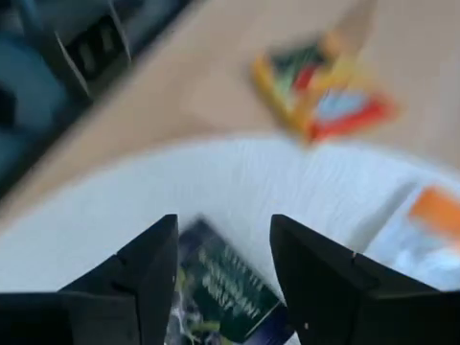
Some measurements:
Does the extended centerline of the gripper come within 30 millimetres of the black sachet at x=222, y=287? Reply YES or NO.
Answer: NO
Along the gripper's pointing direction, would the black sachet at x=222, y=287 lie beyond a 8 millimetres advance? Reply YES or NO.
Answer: YES
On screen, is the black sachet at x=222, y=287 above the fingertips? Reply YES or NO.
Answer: NO
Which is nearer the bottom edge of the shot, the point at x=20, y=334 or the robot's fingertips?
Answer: the point at x=20, y=334
